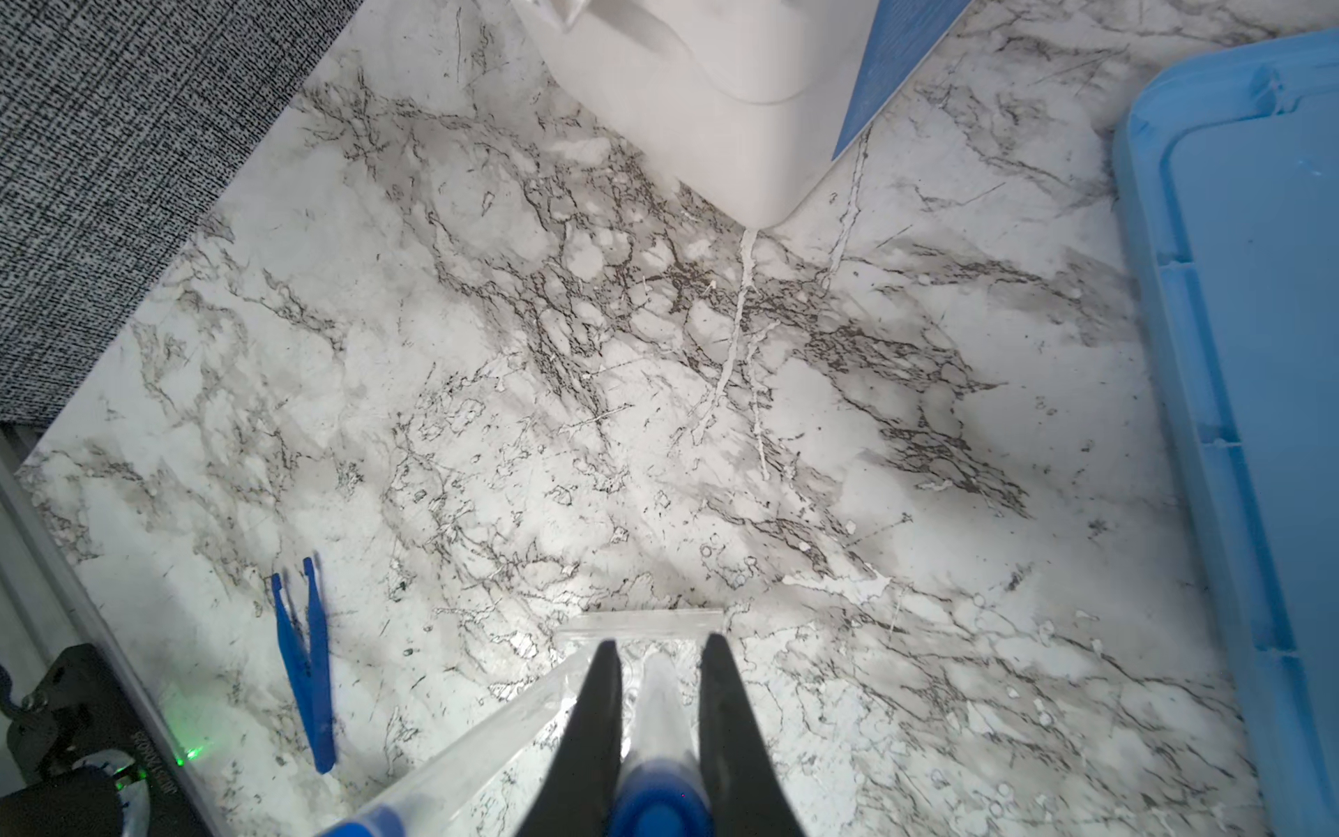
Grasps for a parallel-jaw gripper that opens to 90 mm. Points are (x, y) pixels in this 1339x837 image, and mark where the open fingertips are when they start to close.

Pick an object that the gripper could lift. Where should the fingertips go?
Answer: [[264, 681], [357, 644]]

